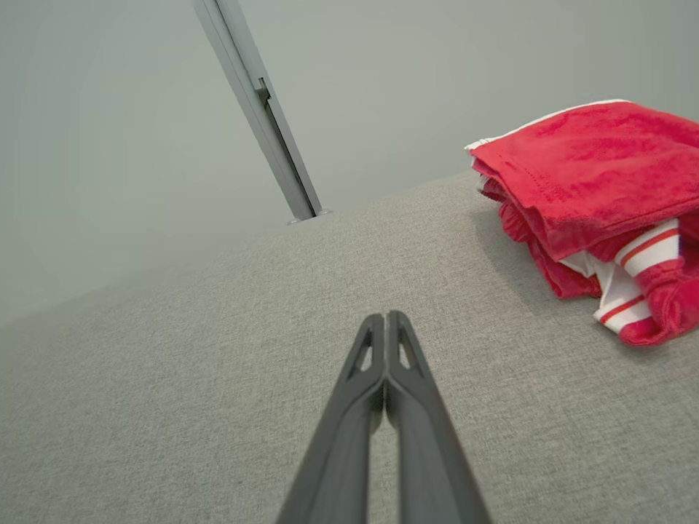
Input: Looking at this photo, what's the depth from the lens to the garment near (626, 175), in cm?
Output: It's 16.6 cm away.
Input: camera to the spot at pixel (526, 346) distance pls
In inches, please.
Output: Maybe 7.3 in.
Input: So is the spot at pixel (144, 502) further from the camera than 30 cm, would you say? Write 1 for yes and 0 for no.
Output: 0
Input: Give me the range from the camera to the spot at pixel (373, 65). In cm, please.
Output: The camera is 66.1 cm from the spot at pixel (373, 65).
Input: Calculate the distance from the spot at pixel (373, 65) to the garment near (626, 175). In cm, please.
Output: That's roughly 58.9 cm.
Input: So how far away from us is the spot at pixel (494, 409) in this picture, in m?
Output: About 0.162 m.
